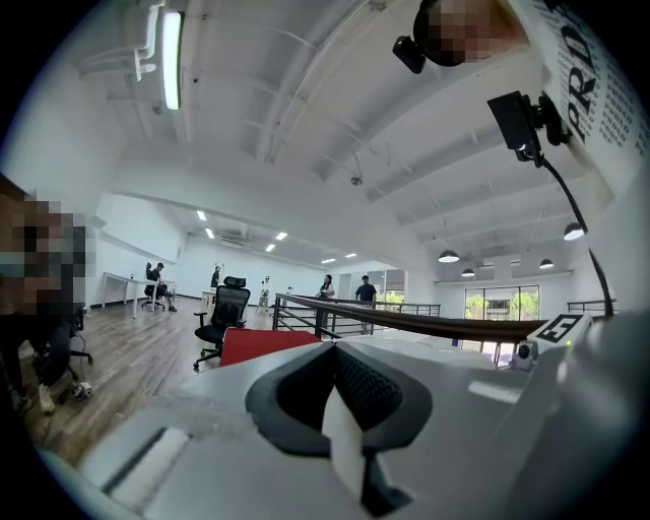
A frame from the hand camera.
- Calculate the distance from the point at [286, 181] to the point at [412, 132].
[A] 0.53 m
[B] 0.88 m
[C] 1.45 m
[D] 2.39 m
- D
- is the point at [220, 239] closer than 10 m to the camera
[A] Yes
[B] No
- A
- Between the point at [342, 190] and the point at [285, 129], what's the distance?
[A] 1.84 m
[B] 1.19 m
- A
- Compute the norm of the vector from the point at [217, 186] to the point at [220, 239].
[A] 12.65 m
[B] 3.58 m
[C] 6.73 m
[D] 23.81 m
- B
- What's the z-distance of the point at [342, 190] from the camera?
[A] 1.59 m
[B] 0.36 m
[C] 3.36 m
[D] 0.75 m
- C
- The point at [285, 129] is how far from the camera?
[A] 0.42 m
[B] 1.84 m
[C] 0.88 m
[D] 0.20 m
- B
